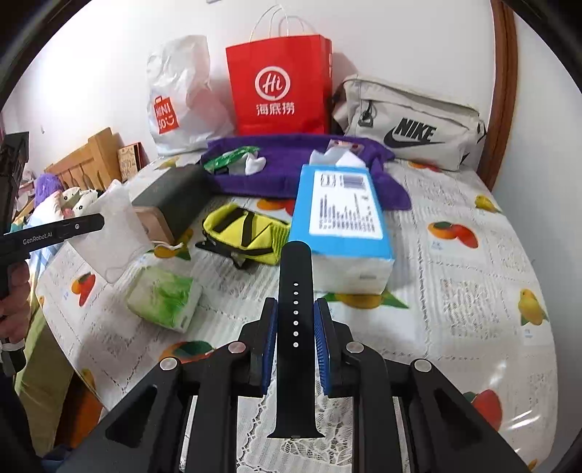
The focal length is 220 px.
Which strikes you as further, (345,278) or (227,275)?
(227,275)

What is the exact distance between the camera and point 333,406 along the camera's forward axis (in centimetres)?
13.7

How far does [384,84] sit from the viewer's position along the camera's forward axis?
353 mm

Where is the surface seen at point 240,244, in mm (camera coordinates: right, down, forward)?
(-59, -3, 233)

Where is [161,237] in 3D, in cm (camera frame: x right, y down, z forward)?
(-17.3, -1.4, 25.2)

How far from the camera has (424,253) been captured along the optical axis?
0.238 m

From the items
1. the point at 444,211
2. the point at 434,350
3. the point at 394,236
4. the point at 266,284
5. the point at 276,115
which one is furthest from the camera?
the point at 276,115

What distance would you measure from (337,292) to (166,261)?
0.207 m

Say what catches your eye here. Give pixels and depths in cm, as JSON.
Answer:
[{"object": "blue tissue box", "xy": [342, 218], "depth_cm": 19.7}, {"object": "purple towel", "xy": [291, 160], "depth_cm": 41.7}, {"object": "green tissue pack", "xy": [164, 297], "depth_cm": 17.9}, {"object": "black watch strap", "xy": [295, 313], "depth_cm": 11.8}, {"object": "yellow pouch", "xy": [244, 233], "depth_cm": 24.4}]

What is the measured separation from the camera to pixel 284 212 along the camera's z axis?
0.304 meters

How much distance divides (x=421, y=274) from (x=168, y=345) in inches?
10.58

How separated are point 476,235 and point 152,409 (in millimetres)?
383

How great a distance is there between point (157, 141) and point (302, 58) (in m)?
0.459

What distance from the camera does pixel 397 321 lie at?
0.182 meters

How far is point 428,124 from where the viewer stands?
0.361 m

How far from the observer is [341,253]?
0.565 ft

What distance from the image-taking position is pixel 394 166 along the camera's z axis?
1.339 feet

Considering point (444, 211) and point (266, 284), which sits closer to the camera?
point (266, 284)
